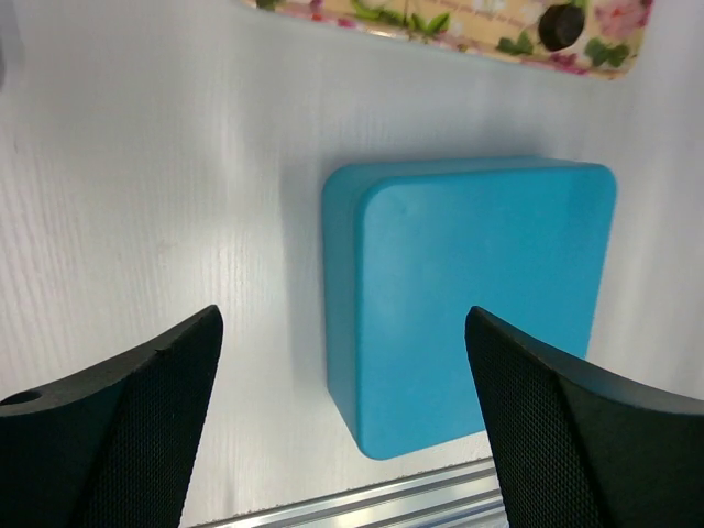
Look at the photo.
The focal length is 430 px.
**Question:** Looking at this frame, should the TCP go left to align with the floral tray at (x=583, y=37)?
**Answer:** no

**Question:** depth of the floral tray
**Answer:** 30.5 cm, roughly.

